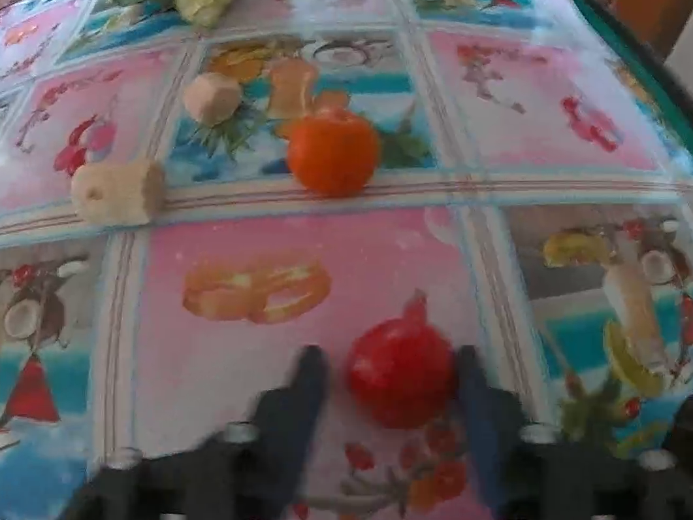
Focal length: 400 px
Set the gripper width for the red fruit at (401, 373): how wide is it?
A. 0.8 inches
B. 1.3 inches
B

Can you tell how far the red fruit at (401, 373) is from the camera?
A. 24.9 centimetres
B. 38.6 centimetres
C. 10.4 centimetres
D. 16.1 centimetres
C

